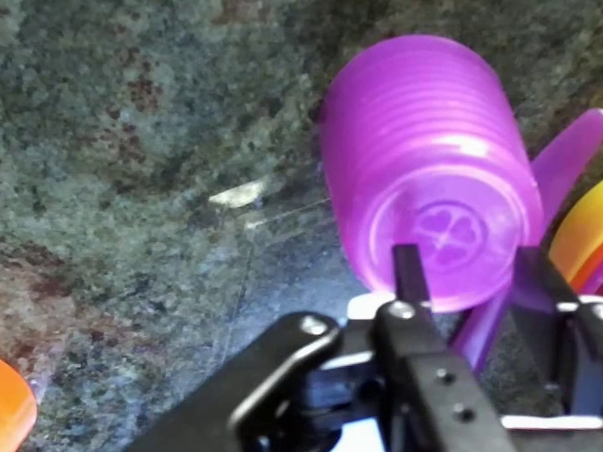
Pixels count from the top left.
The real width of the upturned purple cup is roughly 0.06m.
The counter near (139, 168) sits 0.25m from the camera.
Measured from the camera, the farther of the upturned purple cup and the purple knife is the purple knife.
